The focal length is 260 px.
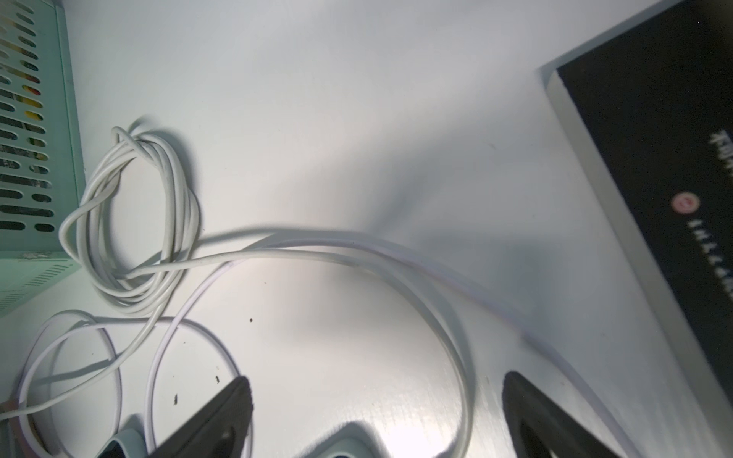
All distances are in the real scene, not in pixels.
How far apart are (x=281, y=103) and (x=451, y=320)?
0.517 feet

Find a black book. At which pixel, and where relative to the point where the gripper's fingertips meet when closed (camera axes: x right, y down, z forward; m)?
[654, 198], offset (0.101, -0.064, -0.003)

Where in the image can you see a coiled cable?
(139, 222)

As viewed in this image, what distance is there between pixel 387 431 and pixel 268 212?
13.3cm

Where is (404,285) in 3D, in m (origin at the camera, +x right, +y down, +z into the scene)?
(0.017, 0.023, 0.130)

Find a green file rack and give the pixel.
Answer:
(35, 158)

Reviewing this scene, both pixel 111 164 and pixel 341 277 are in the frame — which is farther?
pixel 111 164

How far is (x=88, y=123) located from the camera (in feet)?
0.80

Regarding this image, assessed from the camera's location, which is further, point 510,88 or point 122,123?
point 122,123

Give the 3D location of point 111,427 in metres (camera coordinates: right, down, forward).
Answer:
(-0.212, 0.144, 0.209)

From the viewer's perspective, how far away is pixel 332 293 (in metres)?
0.14

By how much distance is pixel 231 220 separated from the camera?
0.17m

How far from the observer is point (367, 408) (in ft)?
0.44

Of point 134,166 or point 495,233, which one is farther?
point 134,166

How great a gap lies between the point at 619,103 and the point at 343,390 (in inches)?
6.70

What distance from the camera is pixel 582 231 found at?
106 millimetres

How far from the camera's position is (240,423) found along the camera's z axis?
0.09 metres

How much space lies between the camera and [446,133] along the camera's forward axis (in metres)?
0.13

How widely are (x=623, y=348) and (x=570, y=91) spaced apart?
0.10m

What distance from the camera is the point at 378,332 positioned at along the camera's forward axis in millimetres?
134
